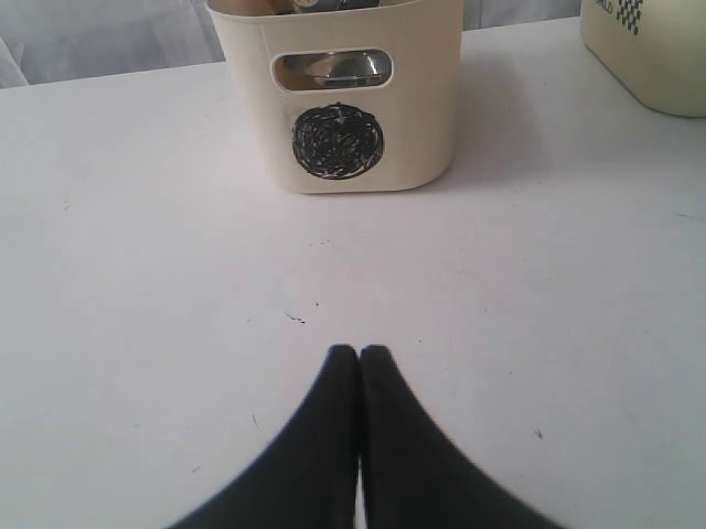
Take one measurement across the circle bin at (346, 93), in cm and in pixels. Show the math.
True span ≈ 15.5 cm
Edge pixels: (239, 96), (456, 96)
Apparent span = 456 − 239 = 217 px
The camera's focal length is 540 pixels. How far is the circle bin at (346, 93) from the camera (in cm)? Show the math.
Depth = focal length × true span ÷ apparent span = 540 × 15.5 ÷ 217 = 38.6 cm
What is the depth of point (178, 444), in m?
0.27
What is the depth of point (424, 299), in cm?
33.3
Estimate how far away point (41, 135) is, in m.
0.58
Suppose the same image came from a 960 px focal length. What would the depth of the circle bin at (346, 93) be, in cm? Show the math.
Depth = focal length × true span ÷ apparent span = 960 × 15.5 ÷ 217 = 68.6 cm
